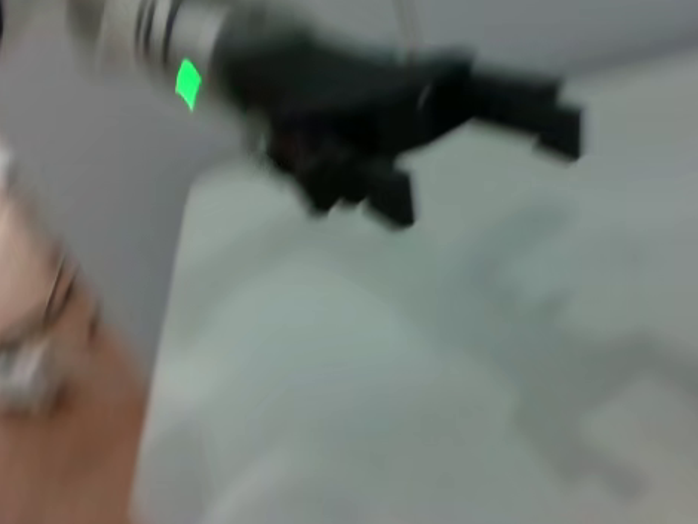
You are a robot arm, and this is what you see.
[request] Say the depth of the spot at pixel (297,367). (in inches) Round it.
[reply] approximately 23 inches
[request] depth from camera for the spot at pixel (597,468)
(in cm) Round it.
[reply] approximately 44 centimetres
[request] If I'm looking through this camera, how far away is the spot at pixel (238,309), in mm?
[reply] approximately 655 millimetres
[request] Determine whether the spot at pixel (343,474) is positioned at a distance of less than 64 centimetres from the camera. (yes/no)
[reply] yes
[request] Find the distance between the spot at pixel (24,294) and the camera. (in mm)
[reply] approximately 2333 millimetres
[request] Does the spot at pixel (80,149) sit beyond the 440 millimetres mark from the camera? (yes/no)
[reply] yes
